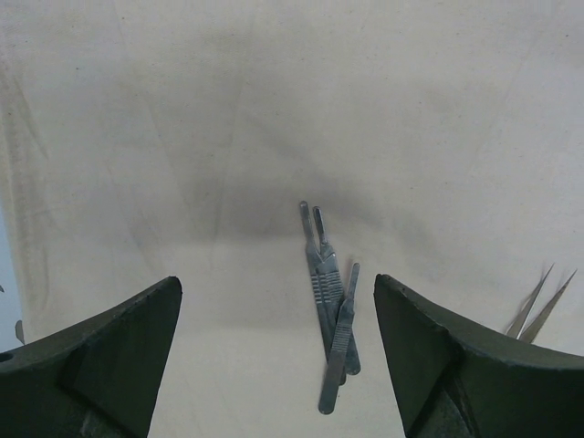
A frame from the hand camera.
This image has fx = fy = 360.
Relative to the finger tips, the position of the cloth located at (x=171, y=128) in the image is higher.
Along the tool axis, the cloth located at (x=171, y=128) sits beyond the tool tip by 2.9 inches.
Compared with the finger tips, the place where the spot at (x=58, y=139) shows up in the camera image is higher.
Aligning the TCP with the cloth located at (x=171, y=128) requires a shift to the left.
